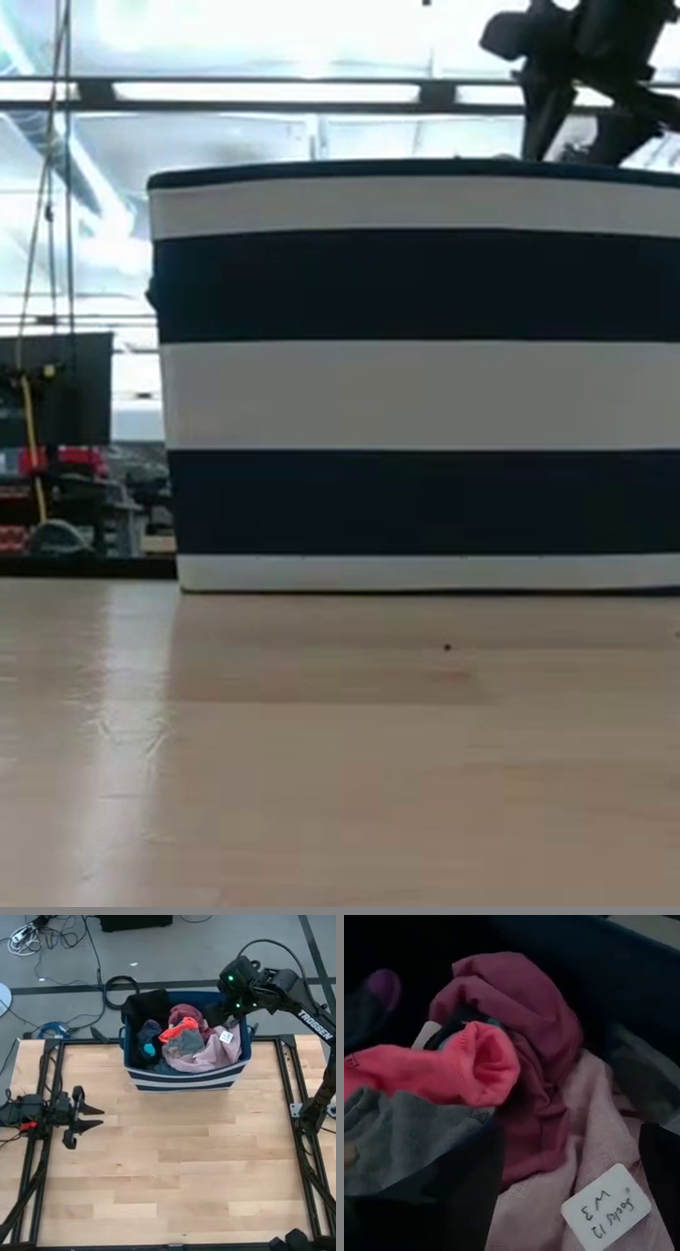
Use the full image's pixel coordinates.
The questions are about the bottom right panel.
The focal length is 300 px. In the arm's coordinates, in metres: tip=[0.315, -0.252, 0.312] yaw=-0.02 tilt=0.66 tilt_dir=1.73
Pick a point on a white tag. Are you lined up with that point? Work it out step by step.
White tag: pixel (608, 1209)
Going straight down, the gripper lands at: (577, 1152)
Error right in the image: about 0.017 m
Error up in the image: about -0.034 m
Image right, in the arm's axes = (cos(yaw), sin(yaw)) = (cos(-0.02), sin(-0.02)) = (1.000, -0.020)
Image up, in the arm's axes = (-sin(yaw), cos(yaw)) = (0.020, 1.000)
Move = error right * image right + error up * image up = 0.017 * (1.000, -0.020) + (-0.034) * (0.020, 1.000) = (0.016, -0.034) m
Goal = tip + move = (0.315, -0.252) + (0.016, -0.034) = (0.331, -0.286) m
Distance to move = sqrt(0.016^2 + (-0.034)^2) = 0.038 m
Lined up (within 0.02 m)? 0.038 >= 0.02, so no
